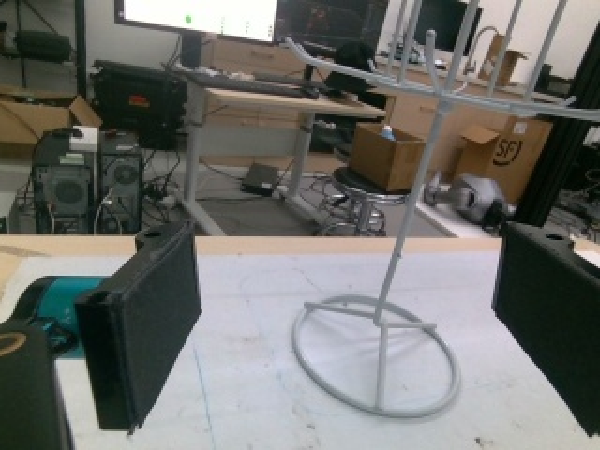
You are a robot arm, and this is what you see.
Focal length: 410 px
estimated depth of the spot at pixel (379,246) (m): 0.54
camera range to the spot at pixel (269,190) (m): 2.38
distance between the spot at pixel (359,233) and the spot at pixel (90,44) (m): 2.25
